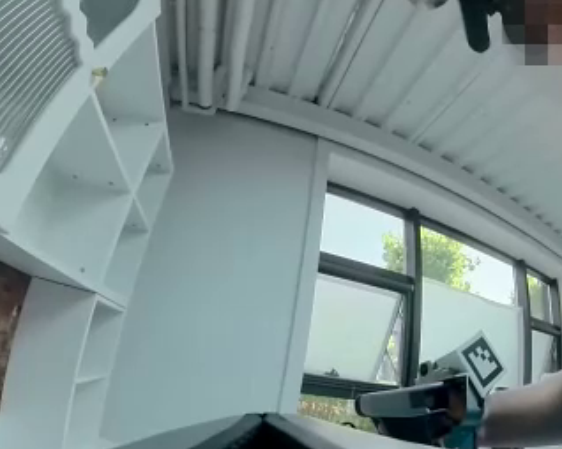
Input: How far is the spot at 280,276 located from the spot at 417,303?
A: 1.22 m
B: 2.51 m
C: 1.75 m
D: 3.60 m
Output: A
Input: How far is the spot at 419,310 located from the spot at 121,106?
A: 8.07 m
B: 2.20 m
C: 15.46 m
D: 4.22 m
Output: B
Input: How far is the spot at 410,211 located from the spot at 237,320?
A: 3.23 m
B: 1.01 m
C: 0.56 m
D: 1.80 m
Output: D
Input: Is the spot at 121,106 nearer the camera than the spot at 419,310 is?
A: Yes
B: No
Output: A
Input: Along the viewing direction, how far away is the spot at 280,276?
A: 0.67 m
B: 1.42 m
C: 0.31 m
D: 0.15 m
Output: B
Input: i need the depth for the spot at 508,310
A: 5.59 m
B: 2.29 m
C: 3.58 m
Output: B
